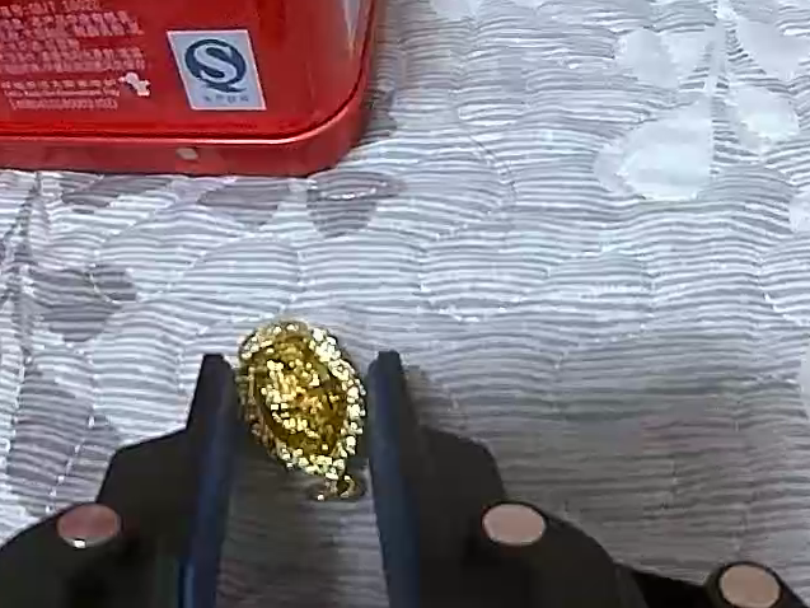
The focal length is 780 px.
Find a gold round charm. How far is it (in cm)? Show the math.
Location: (300, 387)
Edge pixels: (297, 320), (306, 474)
Size in pixels = sqrt((306 - 297)**2 + (474 - 320)**2) = 154 px
Physical size ~ 2.5 cm
Depth = focal length * physical size / size in pixels = 780 * 2.5 / 154 = 12.7 cm
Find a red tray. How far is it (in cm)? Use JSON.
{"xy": [89, 24], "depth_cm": 13.3}
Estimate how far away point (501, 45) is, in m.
0.173
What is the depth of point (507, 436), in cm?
11.8
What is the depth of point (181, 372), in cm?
13.5
